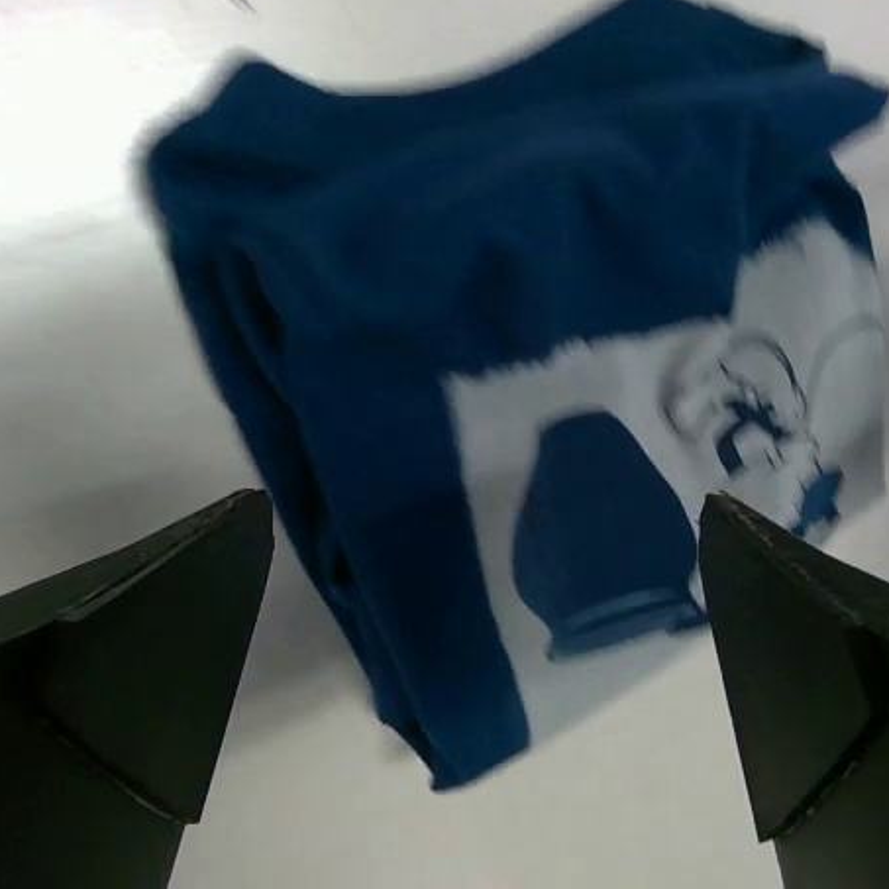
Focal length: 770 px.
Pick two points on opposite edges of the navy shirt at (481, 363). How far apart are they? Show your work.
Physical size: about 21.5 cm
Opposite edges: (258, 469), (853, 188)
Size in pixels = sqrt((853 - 258)^2 + (469 - 188)^2) = 658 px
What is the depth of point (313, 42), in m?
0.21
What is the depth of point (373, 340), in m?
0.20
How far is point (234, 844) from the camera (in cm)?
24.3
